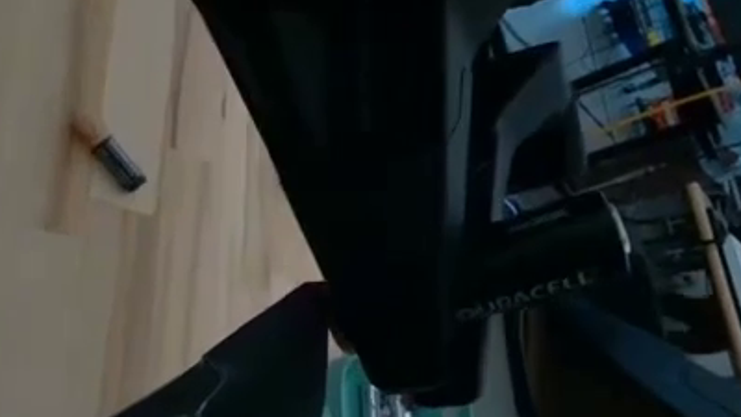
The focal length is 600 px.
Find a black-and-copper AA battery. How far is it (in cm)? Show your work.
Position in the image: (91, 132)
Edges: (80, 117), (137, 188)
Span in pixels = √((137 - 80)² + (188 - 117)²) = 91 px
Real span ≈ 5.1 cm
Distance = focal length × real span / span in pixels = 600 × 5.1 / 91 = 33.6 cm
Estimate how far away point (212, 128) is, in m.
0.42
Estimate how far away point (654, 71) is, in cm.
287.2
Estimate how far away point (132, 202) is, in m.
0.35
